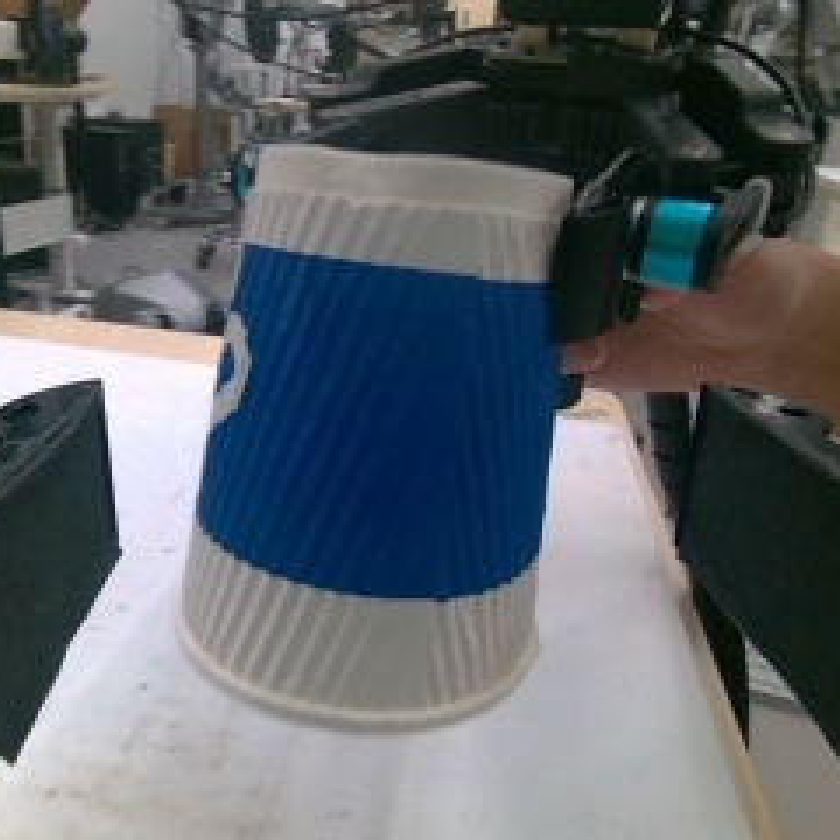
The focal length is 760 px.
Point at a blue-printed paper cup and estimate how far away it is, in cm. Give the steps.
Position in the image: (358, 617)
Endpoints: (352, 723), (397, 154)
Size in pixels = √((397 − 352)² + (723 − 154)²) = 571 px
True size ≈ 9.2 cm
Depth = focal length × true size / size in pixels = 760 × 9.2 / 571 = 12.2 cm
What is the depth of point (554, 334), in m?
0.129
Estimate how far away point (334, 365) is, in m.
0.119
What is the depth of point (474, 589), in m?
0.129
